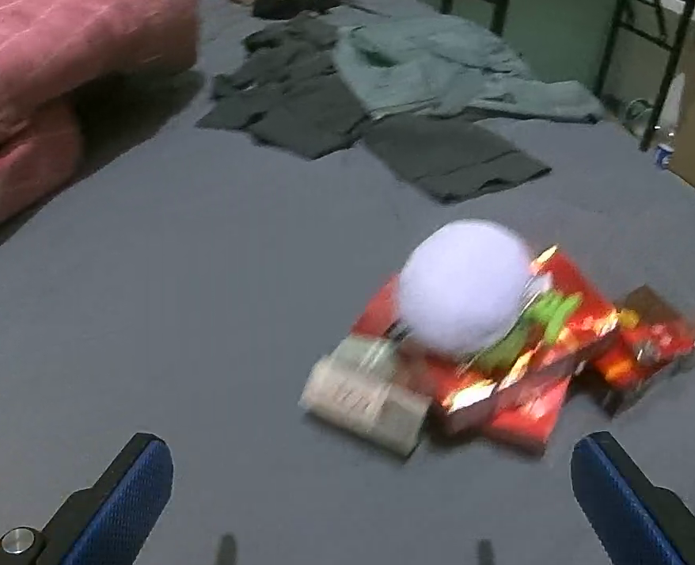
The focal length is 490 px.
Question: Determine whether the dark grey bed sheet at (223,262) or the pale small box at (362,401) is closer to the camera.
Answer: The pale small box

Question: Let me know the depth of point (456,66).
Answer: 0.674 metres

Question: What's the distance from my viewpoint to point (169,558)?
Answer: 0.200 metres

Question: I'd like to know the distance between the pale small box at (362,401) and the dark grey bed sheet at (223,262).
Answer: 0.169 metres

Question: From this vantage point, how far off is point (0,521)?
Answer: 0.198 metres

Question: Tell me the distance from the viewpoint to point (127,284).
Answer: 0.338 metres

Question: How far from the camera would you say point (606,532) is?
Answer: 0.085 metres

